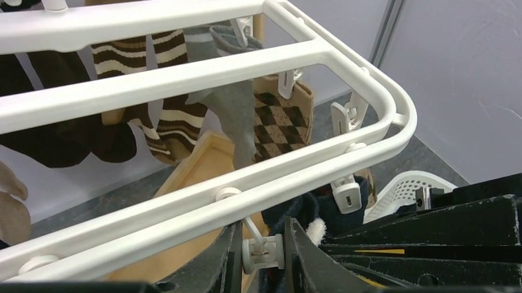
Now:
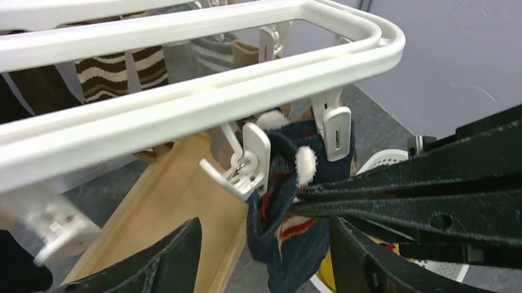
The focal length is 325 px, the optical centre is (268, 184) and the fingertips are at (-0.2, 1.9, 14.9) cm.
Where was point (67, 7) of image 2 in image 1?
[98, 27]
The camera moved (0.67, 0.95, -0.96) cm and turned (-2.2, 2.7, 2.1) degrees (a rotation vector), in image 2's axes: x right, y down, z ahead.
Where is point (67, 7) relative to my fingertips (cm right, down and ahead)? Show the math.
In image 1: (98, 27)
Lens distortion: small
Without the rotation = (98, 27) rotated by (2.2, -2.7, -2.1) degrees = (68, 14)
Disparity in y = 14 - 7 = 7 px, too small to triangulate
Estimated depth ≈ 21.0 cm
Right of the camera ≈ -13.2 cm
Down from the camera ≈ -11.7 cm
Offset = (right, down, depth) - fingertips = (-13.2, -11.7, 21.0) - (-0.2, 1.9, 14.9) = (-13.0, -13.6, 6.1) cm
Between the fingers? no
